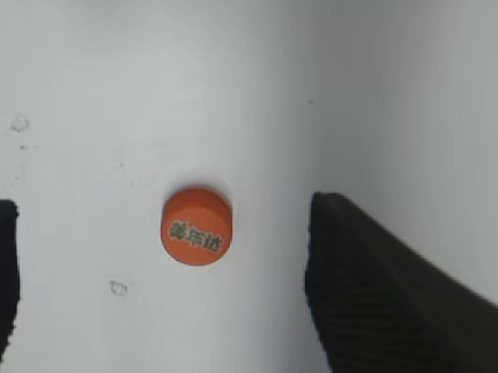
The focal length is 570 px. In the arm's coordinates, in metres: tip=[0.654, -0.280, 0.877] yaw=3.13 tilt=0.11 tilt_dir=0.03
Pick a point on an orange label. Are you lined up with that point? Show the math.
Orange label: at (197, 216)
Where the gripper would land: (188, 82)
Offset right in the picture ≈ 0.005 m
Offset up in the picture ≈ -0.052 m
Picture right, in the arm's axes = (cos(yaw), sin(yaw)) = (cos(3.13), sin(3.13)) = (-1.000, 0.012)
Picture up, in the arm's axes = (-sin(yaw), cos(yaw)) = (-0.012, -1.000)
Move = offset right × picture right + offset up × picture up = 0.005 × (-1.000, 0.012) + (-0.052) × (-0.012, -1.000) = (-0.004, 0.052) m
Goal = tip + move = (0.654, -0.280) + (-0.004, 0.052) = (0.650, -0.228) m
Length of the move = √((-0.004)² + 0.052²) = 0.052 m
Lined up (within 0.02 m)? 0.052 ≥ 0.02, so no
